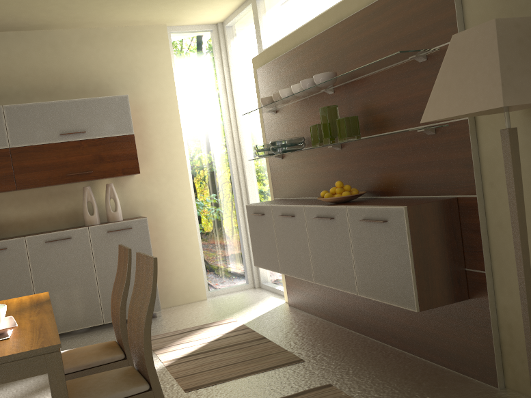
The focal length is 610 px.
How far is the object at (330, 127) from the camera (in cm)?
415.1
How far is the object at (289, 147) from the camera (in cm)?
487.6
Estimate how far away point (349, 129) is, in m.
3.927
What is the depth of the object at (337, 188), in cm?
412.4
